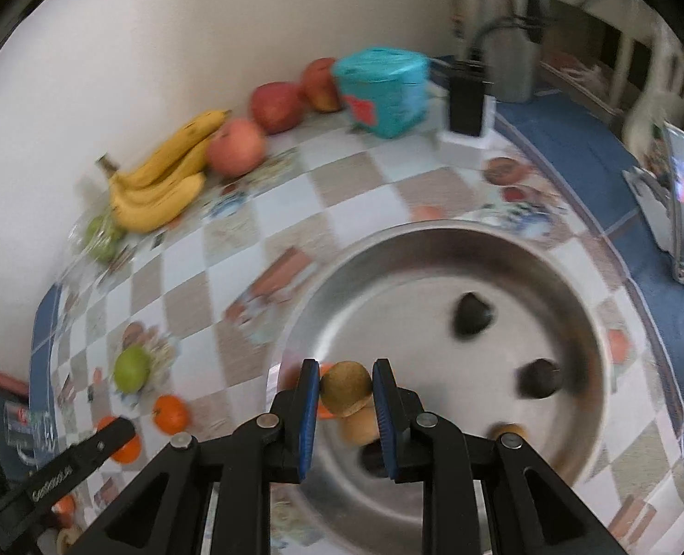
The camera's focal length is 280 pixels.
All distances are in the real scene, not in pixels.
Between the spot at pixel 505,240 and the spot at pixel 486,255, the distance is two centimetres.
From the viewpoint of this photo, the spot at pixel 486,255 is nineteen centimetres away.
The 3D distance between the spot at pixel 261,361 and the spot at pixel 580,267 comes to twenty-eight centimetres.
